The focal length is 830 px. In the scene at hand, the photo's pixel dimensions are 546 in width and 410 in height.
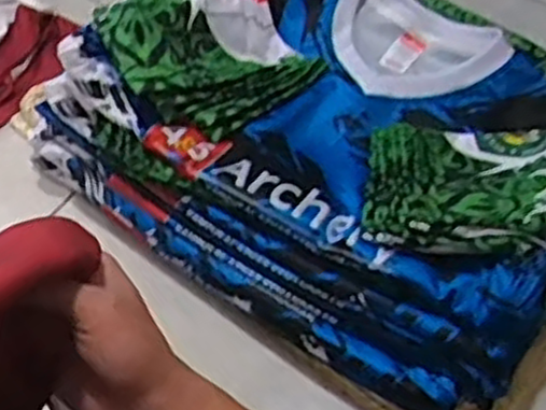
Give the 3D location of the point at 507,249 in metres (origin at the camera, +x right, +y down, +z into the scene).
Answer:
(0.175, 0.035, 0.672)

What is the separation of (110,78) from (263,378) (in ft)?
1.06

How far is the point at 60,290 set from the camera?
0.44 metres

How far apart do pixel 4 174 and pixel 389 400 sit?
0.47 meters

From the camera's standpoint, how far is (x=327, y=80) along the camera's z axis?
2.734 ft

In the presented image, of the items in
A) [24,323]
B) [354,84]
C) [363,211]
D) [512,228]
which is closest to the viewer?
[24,323]

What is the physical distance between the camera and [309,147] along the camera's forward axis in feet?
2.65

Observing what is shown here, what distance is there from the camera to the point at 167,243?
81.4cm

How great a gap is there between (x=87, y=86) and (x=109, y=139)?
0.178ft

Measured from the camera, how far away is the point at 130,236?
2.761 feet

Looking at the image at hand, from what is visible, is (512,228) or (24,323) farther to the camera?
(512,228)

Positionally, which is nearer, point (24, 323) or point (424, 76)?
point (24, 323)

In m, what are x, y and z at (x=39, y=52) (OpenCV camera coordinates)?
(-0.280, -0.185, 0.984)

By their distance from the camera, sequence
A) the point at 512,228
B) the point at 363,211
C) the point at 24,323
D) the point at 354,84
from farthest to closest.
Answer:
the point at 354,84 → the point at 363,211 → the point at 512,228 → the point at 24,323

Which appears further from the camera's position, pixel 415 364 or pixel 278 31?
pixel 278 31

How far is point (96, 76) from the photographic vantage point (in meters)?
0.77

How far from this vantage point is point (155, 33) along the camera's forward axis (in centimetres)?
78.1

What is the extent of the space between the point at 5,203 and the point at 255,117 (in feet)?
0.95

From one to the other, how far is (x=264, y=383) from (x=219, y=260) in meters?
0.13

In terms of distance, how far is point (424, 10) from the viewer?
34.04 inches

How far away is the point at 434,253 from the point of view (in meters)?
0.70

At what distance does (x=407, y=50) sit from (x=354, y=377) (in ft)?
1.08

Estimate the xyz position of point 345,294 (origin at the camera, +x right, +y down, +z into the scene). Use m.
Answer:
(0.061, 0.078, 0.740)
